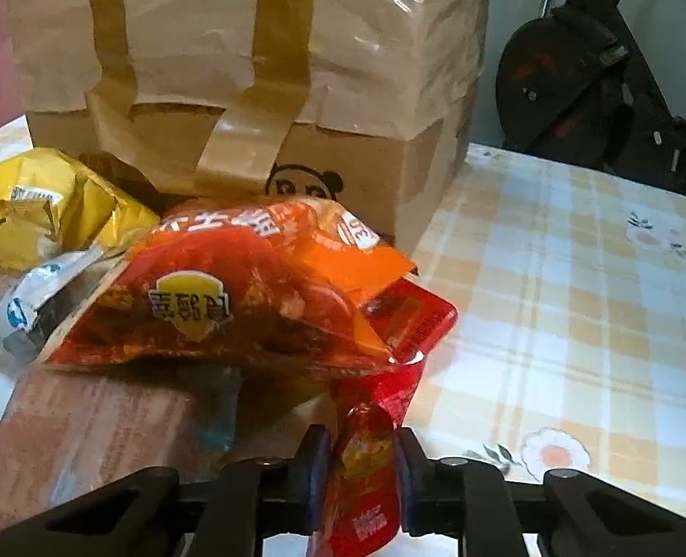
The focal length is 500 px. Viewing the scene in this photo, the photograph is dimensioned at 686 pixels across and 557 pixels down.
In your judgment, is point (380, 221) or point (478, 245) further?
point (478, 245)

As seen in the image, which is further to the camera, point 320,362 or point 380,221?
point 380,221

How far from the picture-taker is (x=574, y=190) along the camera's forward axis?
38.3 cm

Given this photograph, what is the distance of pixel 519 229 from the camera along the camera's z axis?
0.324 metres

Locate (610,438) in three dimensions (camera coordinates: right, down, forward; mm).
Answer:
(115, 67, 186)

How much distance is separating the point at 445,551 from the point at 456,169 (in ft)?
0.920

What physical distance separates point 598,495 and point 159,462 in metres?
0.119

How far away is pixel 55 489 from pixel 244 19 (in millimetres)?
200

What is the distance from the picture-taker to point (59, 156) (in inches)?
9.56

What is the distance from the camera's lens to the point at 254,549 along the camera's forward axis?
0.205 ft

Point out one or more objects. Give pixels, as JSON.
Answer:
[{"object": "red packet", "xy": [360, 496]}]

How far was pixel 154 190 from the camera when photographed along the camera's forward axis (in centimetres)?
28.6

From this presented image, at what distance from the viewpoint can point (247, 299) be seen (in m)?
0.156

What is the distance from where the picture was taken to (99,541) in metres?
0.059

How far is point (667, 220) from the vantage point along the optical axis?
13.86 inches

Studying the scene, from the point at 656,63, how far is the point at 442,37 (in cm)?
133.2

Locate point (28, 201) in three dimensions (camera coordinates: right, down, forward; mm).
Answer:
(-156, -41, 213)

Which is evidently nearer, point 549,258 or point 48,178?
point 48,178
